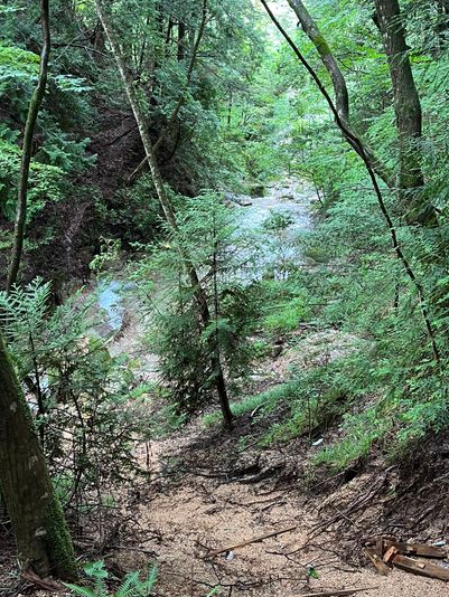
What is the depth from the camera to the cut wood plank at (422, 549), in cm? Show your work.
Opposite edges: (398, 546), (447, 554)
True size across the line of sight ≈ 38.8 cm
Apparent size = √((447 − 398)² + (554 − 546)²) = 50 px
Focal length ≈ 570 px
Distance = focal length × true size / apparent size = 570 × 38.8 / 50 = 442.3 cm
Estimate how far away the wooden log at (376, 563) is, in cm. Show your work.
Opposite edges: (366, 546), (387, 575)
True size across the line of sight ≈ 28.5 cm
Apparent size = √((387 − 366)² + (575 − 546)²) = 36 px
Distance = focal length × true size / apparent size = 570 × 28.5 / 36 = 451.2 cm
